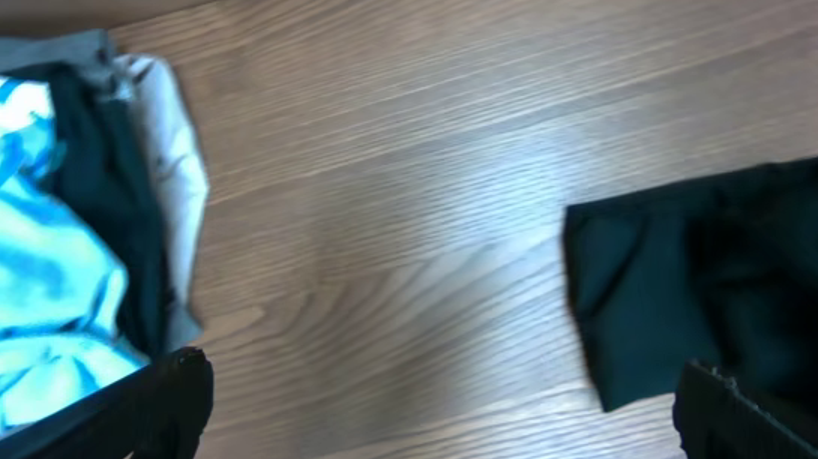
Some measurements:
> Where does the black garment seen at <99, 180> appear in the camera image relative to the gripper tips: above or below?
above
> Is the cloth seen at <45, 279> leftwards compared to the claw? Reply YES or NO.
YES
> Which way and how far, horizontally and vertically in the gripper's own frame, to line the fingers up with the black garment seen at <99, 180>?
8.3 inches to the left / 1.8 inches down
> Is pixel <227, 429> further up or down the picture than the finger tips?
down
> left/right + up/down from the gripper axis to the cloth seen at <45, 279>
8.3 inches to the left / 3.0 inches down
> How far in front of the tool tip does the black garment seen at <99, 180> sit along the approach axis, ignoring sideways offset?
roughly 7.9 inches
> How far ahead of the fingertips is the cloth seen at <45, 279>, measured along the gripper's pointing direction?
roughly 5.5 inches
